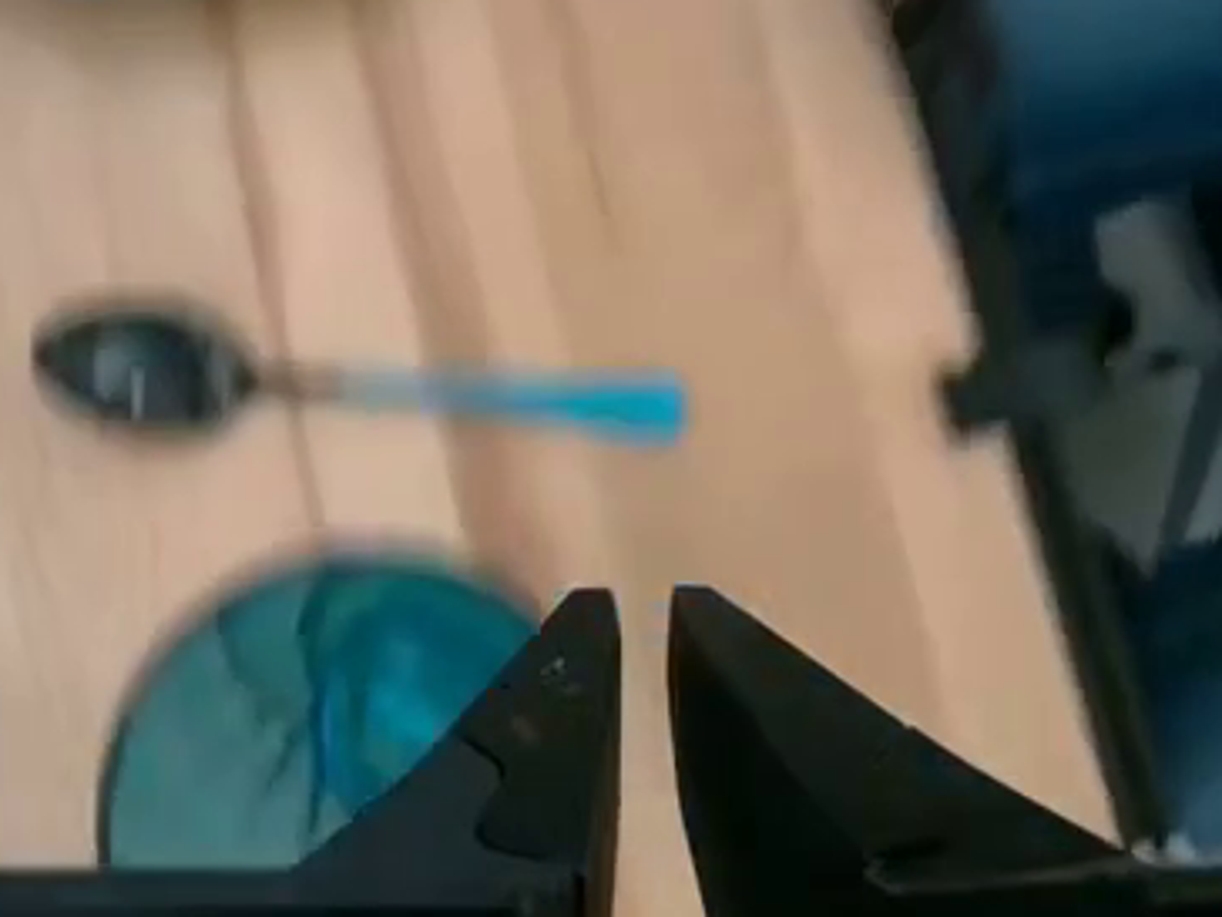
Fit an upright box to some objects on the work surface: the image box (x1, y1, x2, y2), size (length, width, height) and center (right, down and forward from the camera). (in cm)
1. spoon with blue handle: [34, 302, 688, 447], [19.7, 3.7, 2.2], [-7.4, -2.5, 33.8] cm

